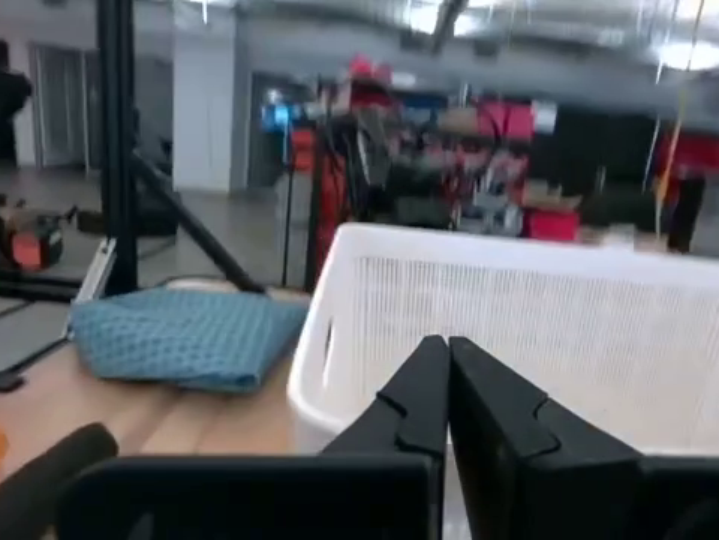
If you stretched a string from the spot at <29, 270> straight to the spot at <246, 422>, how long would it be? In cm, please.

55.6 centimetres

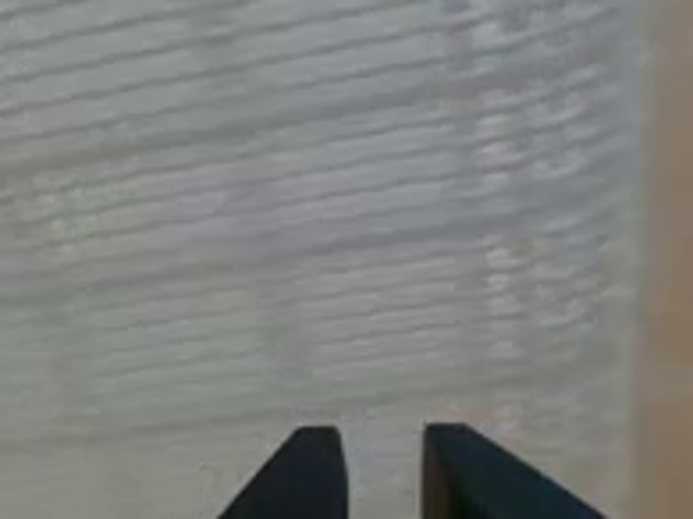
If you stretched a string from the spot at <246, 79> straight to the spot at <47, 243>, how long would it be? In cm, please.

3.5 centimetres

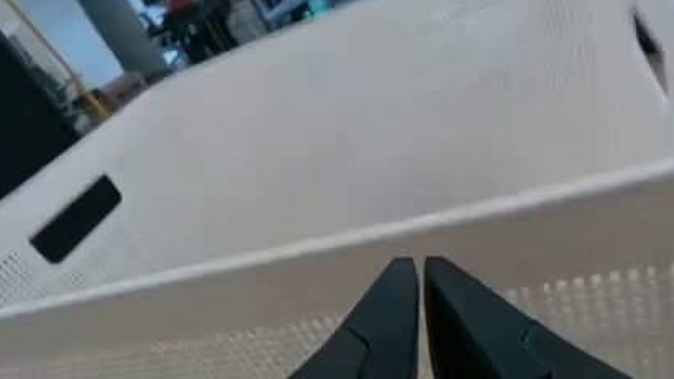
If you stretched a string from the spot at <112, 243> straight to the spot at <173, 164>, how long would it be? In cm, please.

9.0 centimetres

